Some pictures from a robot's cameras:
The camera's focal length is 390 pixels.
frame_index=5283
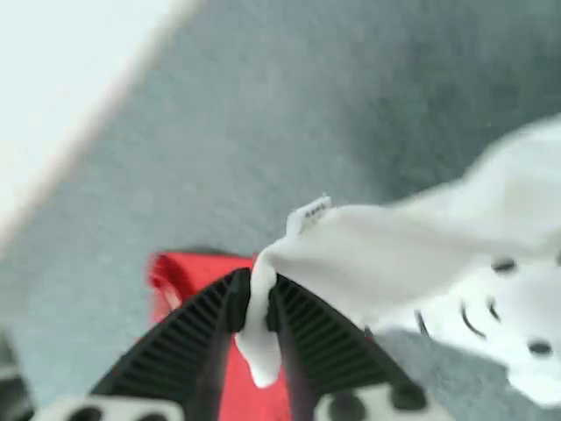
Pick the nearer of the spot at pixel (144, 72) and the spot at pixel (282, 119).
I'd say the spot at pixel (282, 119).
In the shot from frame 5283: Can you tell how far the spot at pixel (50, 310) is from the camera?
Its depth is about 45.5 centimeters.
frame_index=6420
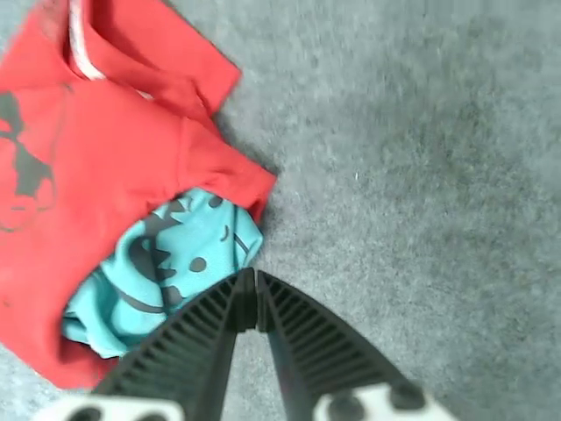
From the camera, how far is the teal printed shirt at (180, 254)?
That's 23.8 centimeters.
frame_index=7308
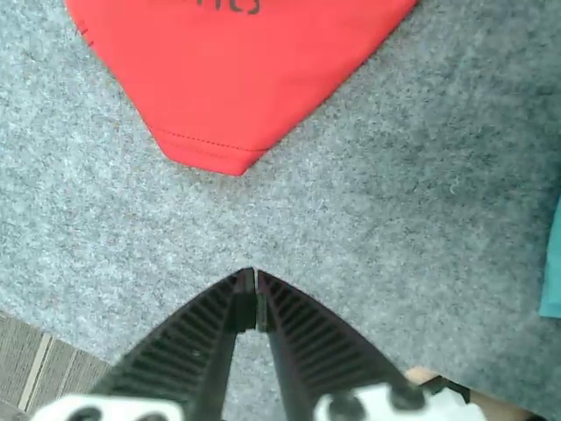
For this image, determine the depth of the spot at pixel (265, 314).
It's 11.9 centimeters away.
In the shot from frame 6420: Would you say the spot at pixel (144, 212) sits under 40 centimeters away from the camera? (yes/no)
yes
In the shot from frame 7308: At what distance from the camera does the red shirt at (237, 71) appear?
About 18.9 centimeters.
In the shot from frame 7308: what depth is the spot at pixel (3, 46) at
The camera is 22.3 centimeters from the spot at pixel (3, 46).
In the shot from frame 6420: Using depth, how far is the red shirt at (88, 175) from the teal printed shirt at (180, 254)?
Approximately 7.0 centimeters.
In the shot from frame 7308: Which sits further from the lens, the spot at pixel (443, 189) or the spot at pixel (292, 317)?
It's the spot at pixel (443, 189).
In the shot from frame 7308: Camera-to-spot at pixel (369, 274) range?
21.6 centimeters.
